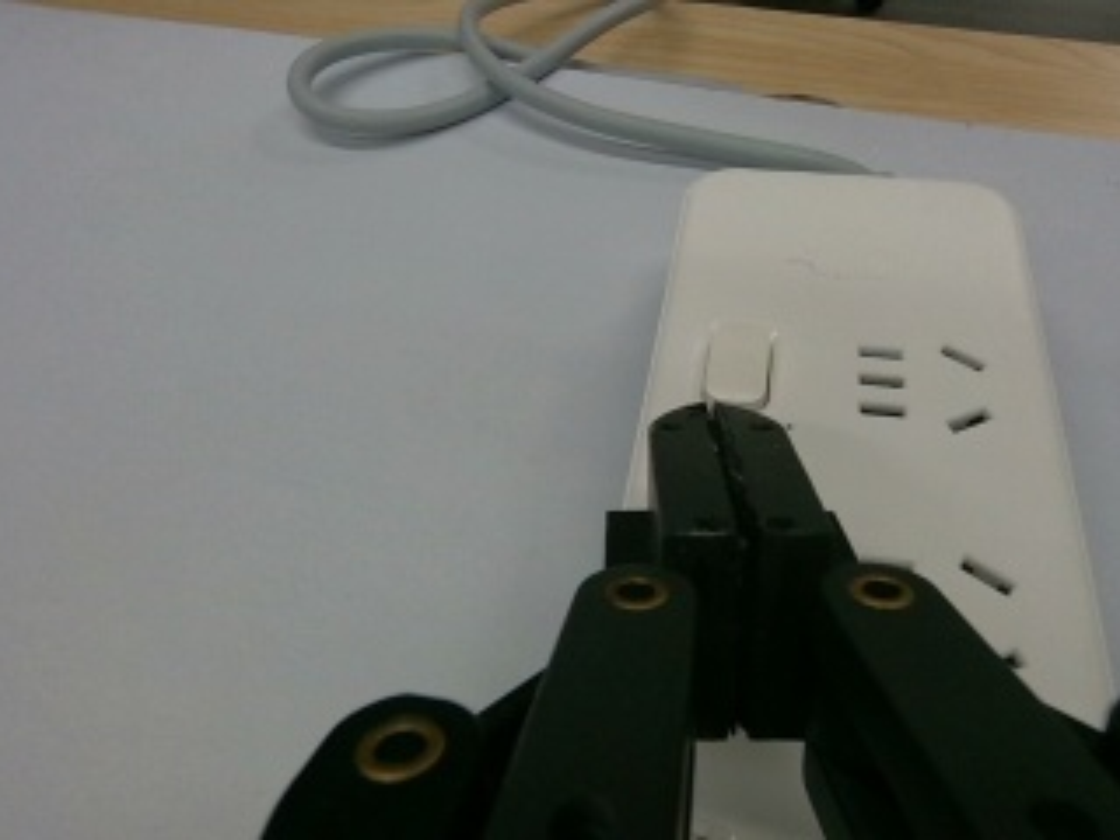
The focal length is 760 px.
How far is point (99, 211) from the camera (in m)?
0.218
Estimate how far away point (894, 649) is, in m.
0.061
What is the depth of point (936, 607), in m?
0.067
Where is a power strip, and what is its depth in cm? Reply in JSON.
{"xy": [852, 323], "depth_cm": 14.0}
